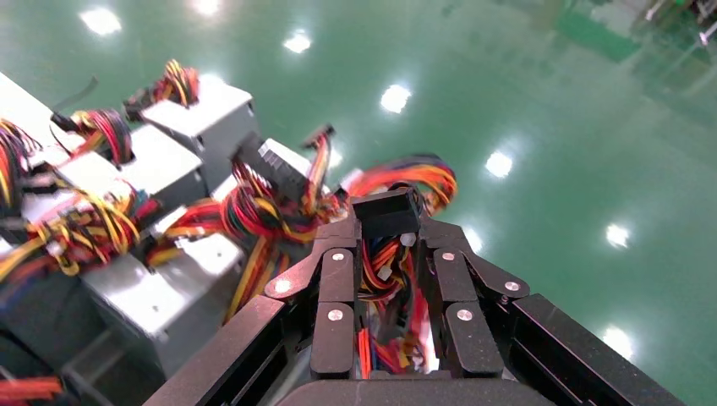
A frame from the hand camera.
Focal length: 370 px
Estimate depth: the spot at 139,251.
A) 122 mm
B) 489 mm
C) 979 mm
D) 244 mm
D)

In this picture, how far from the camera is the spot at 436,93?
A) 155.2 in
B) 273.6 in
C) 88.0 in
C)

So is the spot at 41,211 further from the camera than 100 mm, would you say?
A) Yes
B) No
A)

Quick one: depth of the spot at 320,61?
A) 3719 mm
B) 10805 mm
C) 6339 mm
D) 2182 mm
D)

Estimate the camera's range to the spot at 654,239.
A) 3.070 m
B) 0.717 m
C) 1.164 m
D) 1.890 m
D)

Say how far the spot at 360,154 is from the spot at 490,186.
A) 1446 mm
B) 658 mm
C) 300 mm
B)

